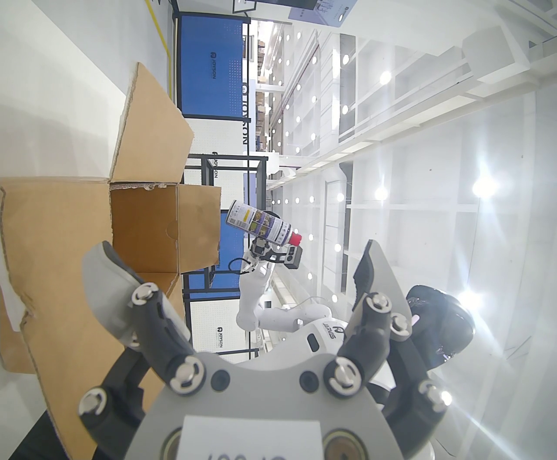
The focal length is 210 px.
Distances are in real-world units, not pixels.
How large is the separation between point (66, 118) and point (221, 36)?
3570mm

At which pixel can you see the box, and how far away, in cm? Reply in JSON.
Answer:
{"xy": [164, 226], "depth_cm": 50.6}

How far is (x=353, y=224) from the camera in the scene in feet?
18.398

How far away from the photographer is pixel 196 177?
3.108 m

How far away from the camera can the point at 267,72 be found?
637.4 centimetres

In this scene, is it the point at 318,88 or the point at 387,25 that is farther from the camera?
the point at 318,88

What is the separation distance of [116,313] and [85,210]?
0.406 feet

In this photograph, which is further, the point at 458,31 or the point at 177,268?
the point at 458,31

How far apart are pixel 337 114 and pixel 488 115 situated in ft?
10.557

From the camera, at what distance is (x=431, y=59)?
341.5cm

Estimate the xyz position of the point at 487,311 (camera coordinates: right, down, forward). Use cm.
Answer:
(353.1, 124.0, 306.1)

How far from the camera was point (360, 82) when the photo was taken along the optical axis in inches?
184.37

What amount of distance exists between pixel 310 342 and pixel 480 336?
4.034 m

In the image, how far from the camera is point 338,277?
6.062 meters

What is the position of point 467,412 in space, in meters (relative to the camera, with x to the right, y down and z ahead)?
(3.139, 2.782, 2.838)

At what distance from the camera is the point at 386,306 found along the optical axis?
80 mm

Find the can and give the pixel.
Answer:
(261, 224)

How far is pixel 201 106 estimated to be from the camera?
9.584 feet

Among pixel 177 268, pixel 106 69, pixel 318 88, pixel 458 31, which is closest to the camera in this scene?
pixel 177 268
